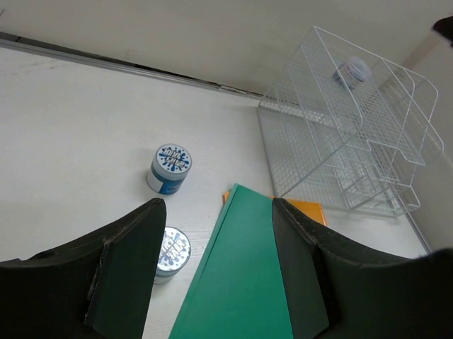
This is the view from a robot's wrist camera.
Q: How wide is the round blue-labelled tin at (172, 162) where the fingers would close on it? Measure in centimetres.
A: ~5.9 centimetres
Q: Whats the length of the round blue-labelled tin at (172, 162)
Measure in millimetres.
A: ~89 millimetres
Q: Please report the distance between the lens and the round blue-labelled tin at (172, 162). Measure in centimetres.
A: ~46.0 centimetres
